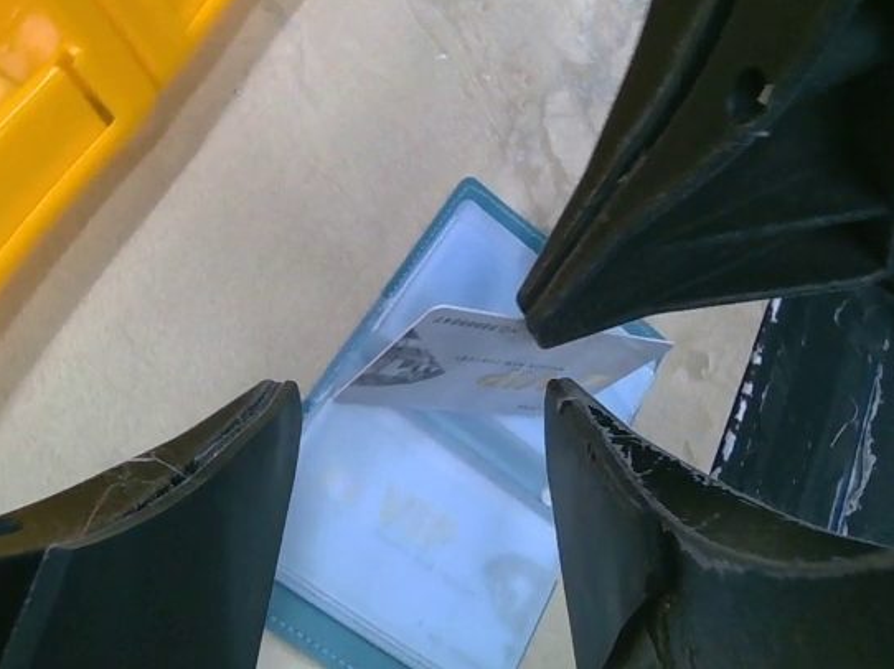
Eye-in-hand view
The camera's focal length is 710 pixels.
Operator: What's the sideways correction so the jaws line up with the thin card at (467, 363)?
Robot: right 11 millimeters
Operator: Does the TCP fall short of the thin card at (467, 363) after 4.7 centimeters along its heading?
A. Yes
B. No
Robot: B.
